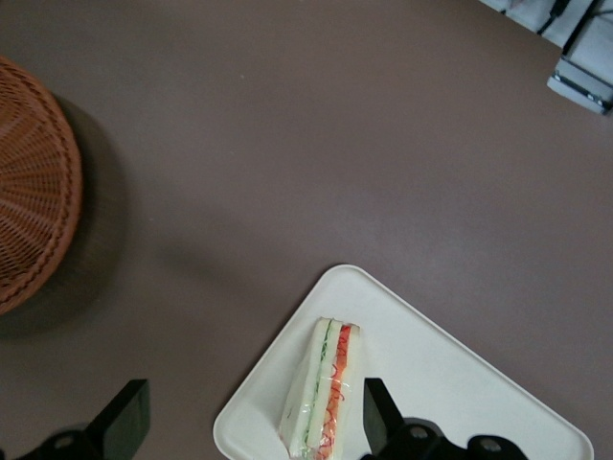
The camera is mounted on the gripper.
Length of the straight line joining the surface at (340, 33) and the surface at (69, 325) (cm)? Leave out the unit.

46.2

What's the range from the camera to the surface at (382, 280) (cm)? Leave out the unit.

42.5

From this vantage point, how far off is the surface at (340, 33) (cm)? Leave out the unit.

42.7

Find the distance between the surface at (529, 31) and the camera. Answer in cm. Leave out the unit.

42.3

